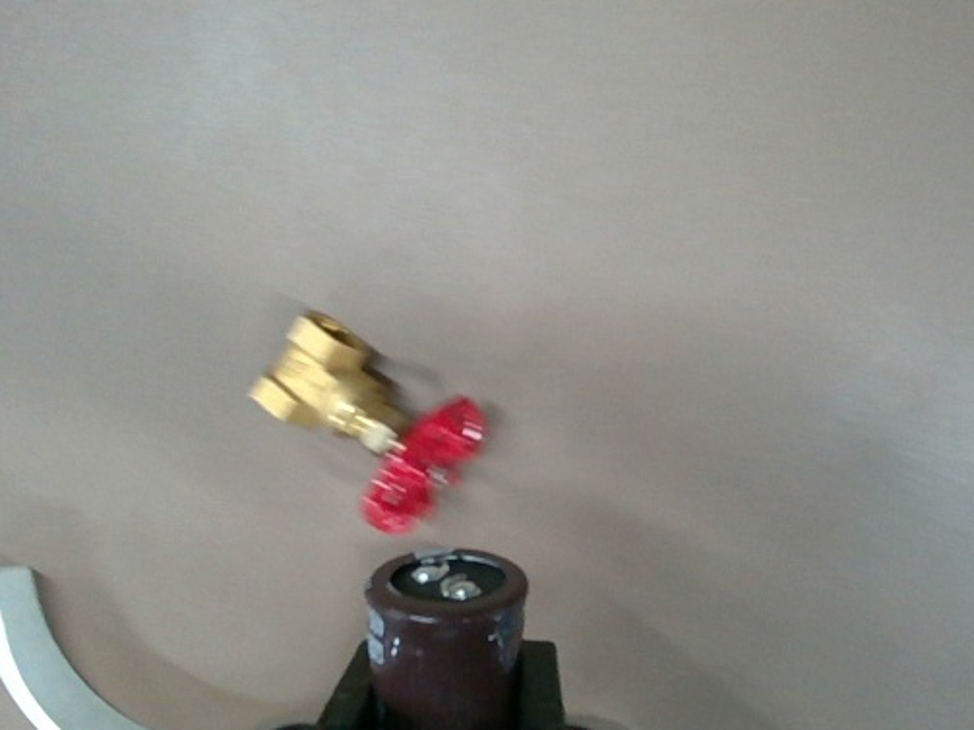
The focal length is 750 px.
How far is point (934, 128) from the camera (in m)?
0.240
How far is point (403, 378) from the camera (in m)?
0.269
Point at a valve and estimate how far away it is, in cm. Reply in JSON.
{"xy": [324, 384], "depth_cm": 24.6}
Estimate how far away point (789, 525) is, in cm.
27.1
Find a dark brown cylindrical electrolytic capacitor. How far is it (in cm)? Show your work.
Location: (448, 607)
Edge pixels: (384, 716), (516, 716)
Size in the image = 516 − 384 = 132 px
Real size ≈ 2.3 cm
Distance = focal length × real size ÷ size in the image = 750 × 2.3 ÷ 132 = 13.1 cm
